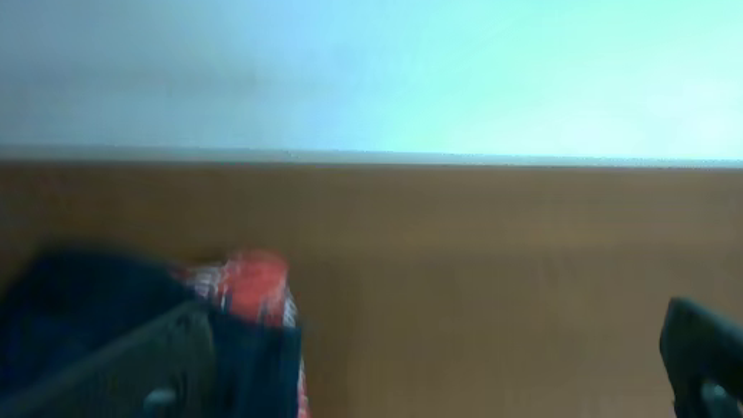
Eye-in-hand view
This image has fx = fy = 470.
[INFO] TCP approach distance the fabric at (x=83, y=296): 8 inches
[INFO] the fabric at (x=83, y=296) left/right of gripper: left
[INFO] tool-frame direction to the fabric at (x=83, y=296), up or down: down
